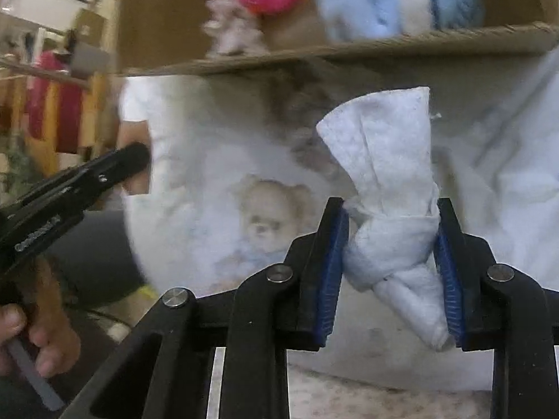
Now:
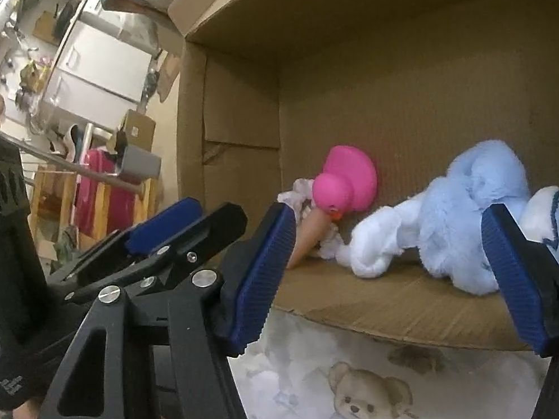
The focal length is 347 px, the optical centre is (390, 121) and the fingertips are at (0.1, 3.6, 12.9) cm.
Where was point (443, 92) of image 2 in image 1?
out of view
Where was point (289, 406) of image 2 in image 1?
[201, 238]
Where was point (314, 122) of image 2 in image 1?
out of view
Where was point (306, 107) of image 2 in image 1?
out of view
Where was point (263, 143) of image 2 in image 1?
out of view
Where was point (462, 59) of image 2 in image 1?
out of view
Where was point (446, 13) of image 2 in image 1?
out of view
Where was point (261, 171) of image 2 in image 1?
out of view
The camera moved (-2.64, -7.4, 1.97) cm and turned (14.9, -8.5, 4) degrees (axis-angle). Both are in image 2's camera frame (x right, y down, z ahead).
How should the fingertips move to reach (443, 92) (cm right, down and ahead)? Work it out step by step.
Match in image 1: out of view, so can't triangulate
Depth by eye ≈ 22.6 cm
Right of the camera = (x - centre x) × depth / focal length = (443 - 390) × 22.6 / 347 = 3.5 cm
Down from the camera = (y - centre y) × depth / focal length = (92 - 121) × 22.6 / 347 = -1.9 cm
From the fingertips = (right, down, depth) - fingertips = (3.5, -1.9, 22.6) - (0.1, 3.6, 12.9) = (3.4, -5.5, 9.7) cm
Would closing now pinch that exact spot? no
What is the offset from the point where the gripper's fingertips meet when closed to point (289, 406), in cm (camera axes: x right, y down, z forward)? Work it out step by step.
Match in image 1: (201, 238)
Lens distortion: too large to triangulate
Depth by eye ≈ 21.5 cm
Right of the camera ≈ -8.8 cm
Down from the camera ≈ 24.8 cm
From the fingertips = (right, down, depth) - fingertips = (-8.8, 24.8, 21.5) - (0.1, 3.6, 12.9) = (-8.9, 21.2, 8.6) cm
Would closing now pinch that exact spot? no
